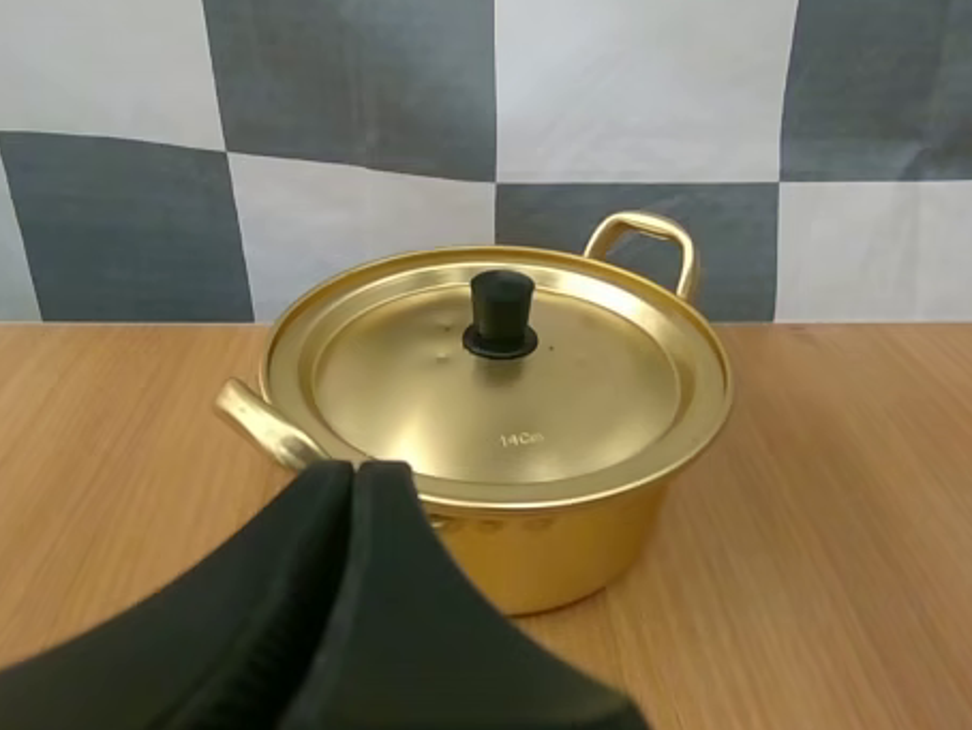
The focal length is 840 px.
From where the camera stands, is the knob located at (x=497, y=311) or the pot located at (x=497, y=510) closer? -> the pot
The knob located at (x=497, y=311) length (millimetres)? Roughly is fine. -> roughly 31 mm
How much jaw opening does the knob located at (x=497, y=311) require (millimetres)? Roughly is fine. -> roughly 20 mm
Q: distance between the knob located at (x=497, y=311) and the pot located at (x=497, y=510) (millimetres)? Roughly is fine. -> roughly 78 mm
